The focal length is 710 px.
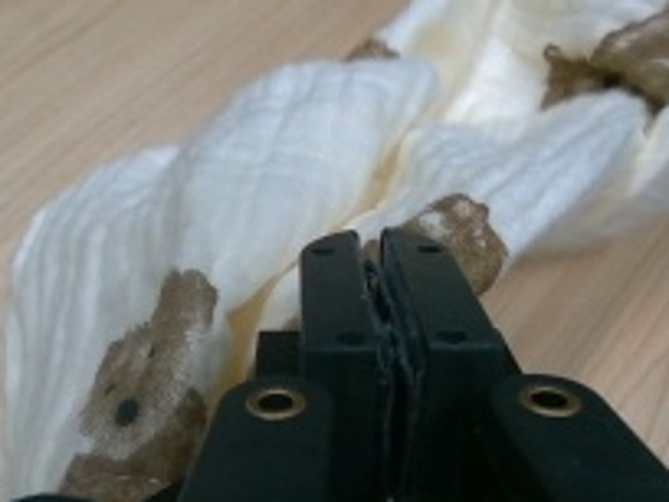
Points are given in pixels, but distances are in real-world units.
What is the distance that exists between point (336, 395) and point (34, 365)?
11.7 centimetres

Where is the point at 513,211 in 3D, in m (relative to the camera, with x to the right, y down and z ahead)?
(0.036, -0.008, 0.148)

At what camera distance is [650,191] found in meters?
0.193

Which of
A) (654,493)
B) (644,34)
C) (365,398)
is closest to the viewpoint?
(654,493)

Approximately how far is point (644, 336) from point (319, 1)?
16.3 cm

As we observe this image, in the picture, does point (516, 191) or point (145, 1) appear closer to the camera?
point (516, 191)

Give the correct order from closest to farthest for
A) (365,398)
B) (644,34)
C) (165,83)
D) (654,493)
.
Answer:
(654,493)
(365,398)
(644,34)
(165,83)

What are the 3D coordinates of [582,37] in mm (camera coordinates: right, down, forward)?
(72, -62, 213)

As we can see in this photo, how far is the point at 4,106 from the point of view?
22.1cm

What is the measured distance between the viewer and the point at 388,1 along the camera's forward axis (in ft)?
0.904

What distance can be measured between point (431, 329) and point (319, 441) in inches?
0.83

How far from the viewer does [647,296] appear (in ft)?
0.710

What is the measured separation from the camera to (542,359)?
0.199 meters

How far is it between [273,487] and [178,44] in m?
0.212

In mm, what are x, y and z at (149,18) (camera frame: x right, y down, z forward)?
(-65, -81, 253)

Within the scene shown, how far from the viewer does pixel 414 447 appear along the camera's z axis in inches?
3.15

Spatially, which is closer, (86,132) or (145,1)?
(86,132)

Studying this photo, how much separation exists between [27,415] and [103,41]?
0.445ft

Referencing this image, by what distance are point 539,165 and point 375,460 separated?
0.325 feet

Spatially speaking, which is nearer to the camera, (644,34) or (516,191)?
(516,191)

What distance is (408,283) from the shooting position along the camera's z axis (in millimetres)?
93

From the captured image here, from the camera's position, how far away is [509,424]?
69 millimetres

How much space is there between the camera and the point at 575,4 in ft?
0.713
